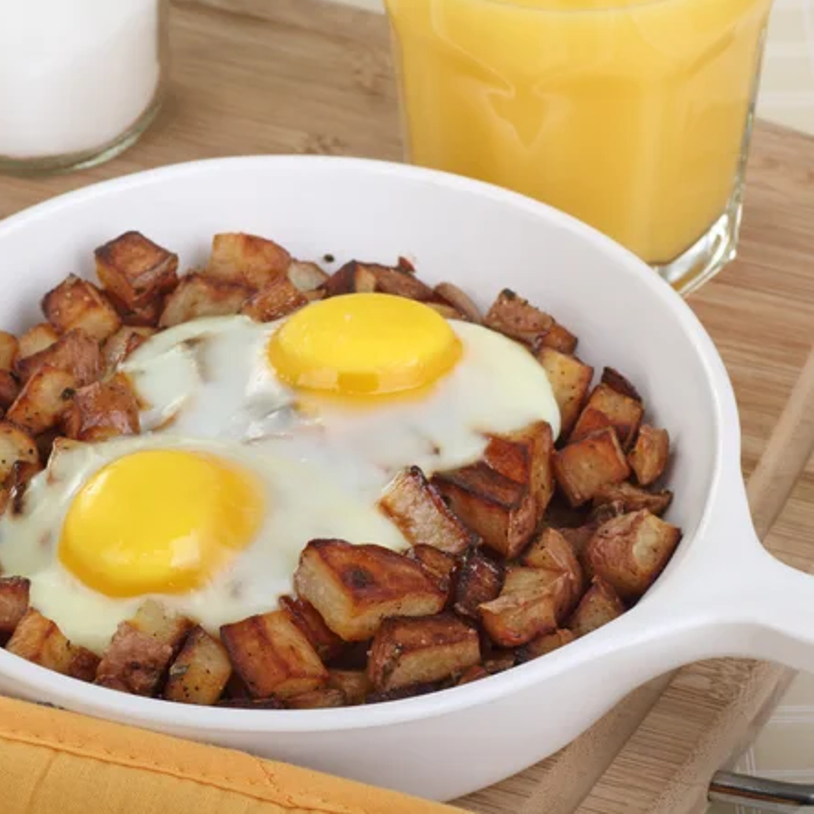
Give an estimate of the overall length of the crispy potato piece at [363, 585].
2.7 cm
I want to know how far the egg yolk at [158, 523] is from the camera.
50.3 cm
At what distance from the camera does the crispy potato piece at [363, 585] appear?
49.0 cm
